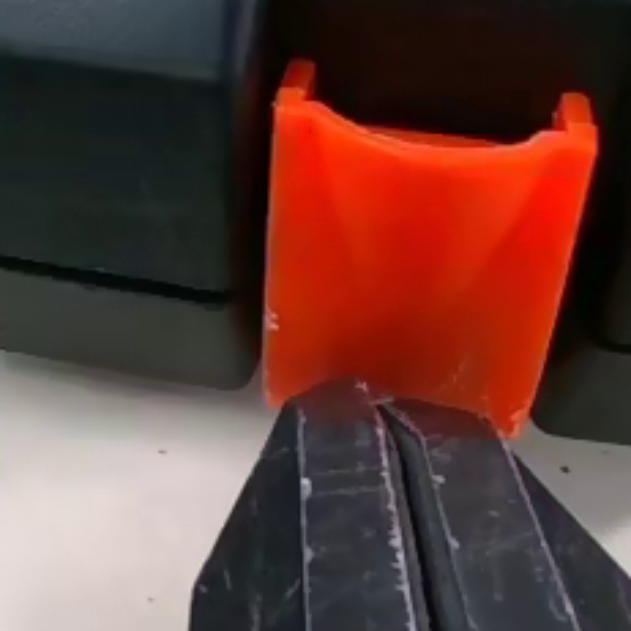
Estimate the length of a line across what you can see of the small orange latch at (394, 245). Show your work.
Real span ≈ 2.6 cm
Edge pixels: (269, 230), (567, 266)
Span in the image = sqrt((567 - 269)^2 + (266 - 230)^2) = 300 px
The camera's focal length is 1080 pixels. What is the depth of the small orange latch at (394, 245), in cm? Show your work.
Depth = focal length * real span / span in the image = 1080 * 2.6 / 300 = 9.4 cm
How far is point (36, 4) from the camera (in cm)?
8.7
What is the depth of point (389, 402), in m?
0.099
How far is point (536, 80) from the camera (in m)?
0.092
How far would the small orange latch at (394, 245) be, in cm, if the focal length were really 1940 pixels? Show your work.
Depth = focal length * real span / span in the image = 1940 * 2.6 / 300 = 16.8 cm
